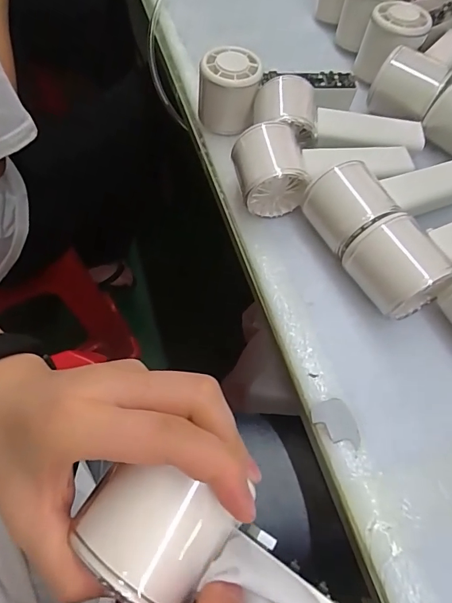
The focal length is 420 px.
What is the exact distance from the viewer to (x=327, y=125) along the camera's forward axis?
1.300 ft

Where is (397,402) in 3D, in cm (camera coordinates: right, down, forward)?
(11.6, 6.9, 29.5)

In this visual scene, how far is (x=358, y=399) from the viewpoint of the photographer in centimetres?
29.6

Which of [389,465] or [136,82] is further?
[136,82]

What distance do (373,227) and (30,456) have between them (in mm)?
255

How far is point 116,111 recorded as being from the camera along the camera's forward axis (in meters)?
1.08

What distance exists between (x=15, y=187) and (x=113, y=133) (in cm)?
66.5

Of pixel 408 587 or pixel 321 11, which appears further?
pixel 321 11

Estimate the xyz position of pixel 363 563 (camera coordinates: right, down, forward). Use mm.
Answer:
(81, 156, 256)

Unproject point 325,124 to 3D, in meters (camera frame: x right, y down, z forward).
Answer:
(0.090, -0.162, 0.395)

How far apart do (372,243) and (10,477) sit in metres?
0.26

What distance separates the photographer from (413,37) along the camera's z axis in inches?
16.41

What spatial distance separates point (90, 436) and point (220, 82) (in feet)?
1.10

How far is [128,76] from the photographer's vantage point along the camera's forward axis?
3.155 ft

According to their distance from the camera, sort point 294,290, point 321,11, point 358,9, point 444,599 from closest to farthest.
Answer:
point 444,599 < point 294,290 < point 358,9 < point 321,11

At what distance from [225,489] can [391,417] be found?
0.18 m

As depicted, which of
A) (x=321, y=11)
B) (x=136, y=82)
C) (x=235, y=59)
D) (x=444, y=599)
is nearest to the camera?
(x=444, y=599)

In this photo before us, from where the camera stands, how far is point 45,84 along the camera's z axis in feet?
3.43

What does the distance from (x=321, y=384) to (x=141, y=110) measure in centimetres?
98.0

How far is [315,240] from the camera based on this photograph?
0.36 metres

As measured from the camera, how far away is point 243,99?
15.83 inches

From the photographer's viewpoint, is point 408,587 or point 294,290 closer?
point 408,587

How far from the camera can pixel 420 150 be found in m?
0.40
